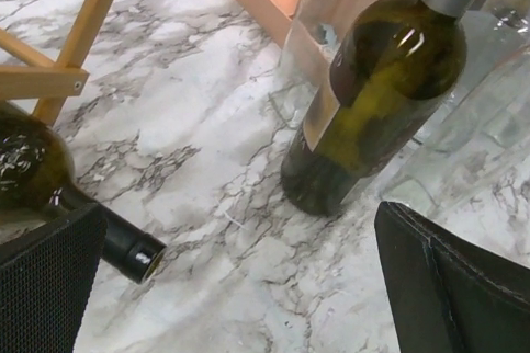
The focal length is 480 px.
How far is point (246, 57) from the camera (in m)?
0.507
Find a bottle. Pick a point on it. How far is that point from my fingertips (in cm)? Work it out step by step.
Where the fingertips would meet: at (238, 214), depth ≈ 14.9 cm
Bottle: at (398, 65), depth ≈ 27.2 cm
Ahead = object depth − fingertip depth = 27.2 − 14.9 = 12.3 cm
Right of the fingertips ≈ 8.5 cm
Down from the fingertips ≈ -7.0 cm
Total distance = √(ahead² + right² + down²) = √(12.3² + 8.5² + (-7.0)²) = 16.5 cm
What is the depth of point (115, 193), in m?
0.400
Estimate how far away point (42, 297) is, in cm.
10.5
